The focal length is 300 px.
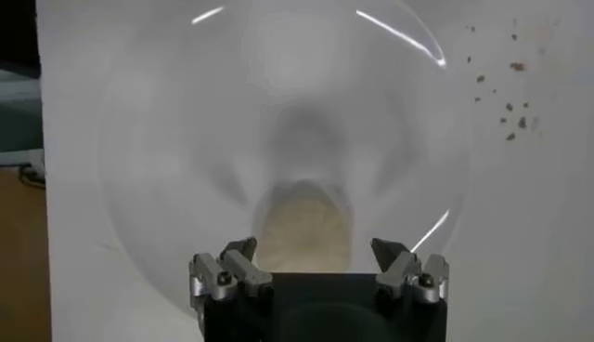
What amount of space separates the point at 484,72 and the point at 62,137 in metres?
0.40

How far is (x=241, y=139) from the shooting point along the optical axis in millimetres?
275

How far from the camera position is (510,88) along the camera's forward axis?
0.981ft

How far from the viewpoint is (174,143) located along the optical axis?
0.880ft

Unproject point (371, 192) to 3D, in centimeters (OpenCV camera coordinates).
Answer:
(6.6, 1.9, 28.3)

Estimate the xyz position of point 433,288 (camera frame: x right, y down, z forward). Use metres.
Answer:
(0.064, 0.055, 0.144)

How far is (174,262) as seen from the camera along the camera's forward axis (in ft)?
0.86

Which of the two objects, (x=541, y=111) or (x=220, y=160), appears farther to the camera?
(x=541, y=111)

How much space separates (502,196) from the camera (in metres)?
0.30

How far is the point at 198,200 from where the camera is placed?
0.27 meters

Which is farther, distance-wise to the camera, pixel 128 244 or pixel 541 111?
pixel 541 111

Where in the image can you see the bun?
[302, 223]

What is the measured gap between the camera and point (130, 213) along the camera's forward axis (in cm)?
26.0

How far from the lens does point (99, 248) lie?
264 millimetres

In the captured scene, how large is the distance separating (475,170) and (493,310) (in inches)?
5.37

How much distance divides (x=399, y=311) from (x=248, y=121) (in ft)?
0.65

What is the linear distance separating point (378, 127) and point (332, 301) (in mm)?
182
